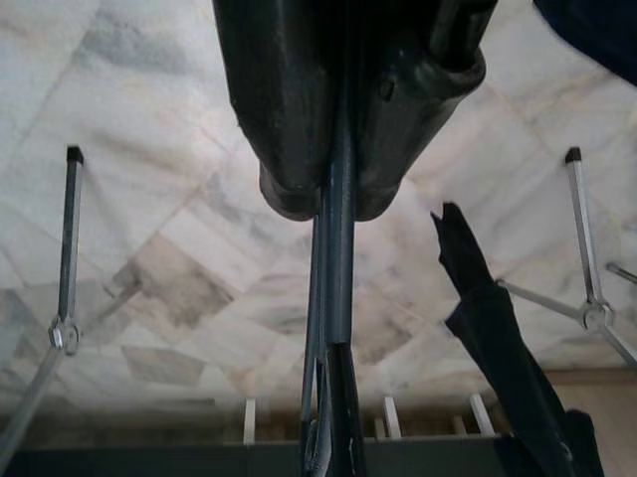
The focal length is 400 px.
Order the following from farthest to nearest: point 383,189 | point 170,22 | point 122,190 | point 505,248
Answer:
point 505,248 > point 122,190 > point 170,22 > point 383,189

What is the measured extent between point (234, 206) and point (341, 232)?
2.824 ft

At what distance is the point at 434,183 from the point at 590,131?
1.123 feet

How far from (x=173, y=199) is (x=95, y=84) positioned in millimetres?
269

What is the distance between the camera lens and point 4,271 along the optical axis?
0.99m

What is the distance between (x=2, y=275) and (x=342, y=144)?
1247 mm

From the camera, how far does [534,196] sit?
958 mm

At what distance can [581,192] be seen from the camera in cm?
85.6

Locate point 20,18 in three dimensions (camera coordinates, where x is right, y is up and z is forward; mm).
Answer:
(-480, 358, 628)

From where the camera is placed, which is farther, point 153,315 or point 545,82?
point 153,315

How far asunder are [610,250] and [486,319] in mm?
853

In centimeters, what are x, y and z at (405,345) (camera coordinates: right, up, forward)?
(30.0, -36.4, 140.0)

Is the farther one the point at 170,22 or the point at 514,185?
the point at 514,185

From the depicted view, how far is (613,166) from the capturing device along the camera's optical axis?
0.91 metres

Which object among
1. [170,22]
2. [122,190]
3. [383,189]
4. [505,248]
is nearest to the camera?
[383,189]

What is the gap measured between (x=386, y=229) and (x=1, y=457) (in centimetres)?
83.6

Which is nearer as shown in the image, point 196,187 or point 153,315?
point 196,187

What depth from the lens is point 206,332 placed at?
1245 mm

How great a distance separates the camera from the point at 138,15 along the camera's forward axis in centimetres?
63.6

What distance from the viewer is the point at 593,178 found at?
0.93m

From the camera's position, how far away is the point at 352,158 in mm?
74

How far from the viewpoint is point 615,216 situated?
40.30 inches

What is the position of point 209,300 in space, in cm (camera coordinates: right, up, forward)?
(-32.0, -16.6, 113.6)
